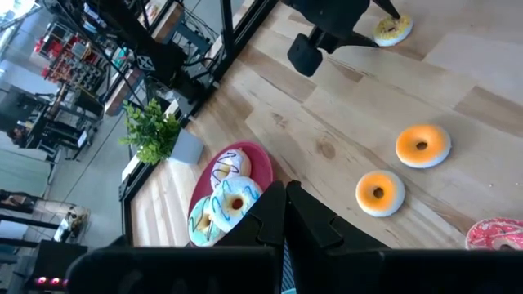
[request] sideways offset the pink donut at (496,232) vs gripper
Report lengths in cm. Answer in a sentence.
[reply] I need to move sideways to line up with the pink donut at (496,232), and the move is 17.1 centimeters right.
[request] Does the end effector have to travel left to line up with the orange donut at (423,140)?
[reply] No.
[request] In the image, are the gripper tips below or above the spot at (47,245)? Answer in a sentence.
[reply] In the image, the gripper tips are above the spot at (47,245).
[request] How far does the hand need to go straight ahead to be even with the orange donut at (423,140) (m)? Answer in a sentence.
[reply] The fingertips would draw even with the orange donut at (423,140) after a forward move of 0.162 meters.
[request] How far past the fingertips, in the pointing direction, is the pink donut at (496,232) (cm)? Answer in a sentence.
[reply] Ignoring sideways offset, the pink donut at (496,232) is ahead of the fingertips along the approach axis by 7.4 centimeters.
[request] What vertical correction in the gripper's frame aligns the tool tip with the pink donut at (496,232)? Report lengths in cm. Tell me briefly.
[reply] Go 7.5 centimeters down.
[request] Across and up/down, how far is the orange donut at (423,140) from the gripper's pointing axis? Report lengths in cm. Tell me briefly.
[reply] You'd move 15.4 centimeters right and 2.8 centimeters down.
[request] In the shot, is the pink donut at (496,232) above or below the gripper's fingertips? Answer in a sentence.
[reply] The pink donut at (496,232) appears below the gripper's fingertips in the shot.
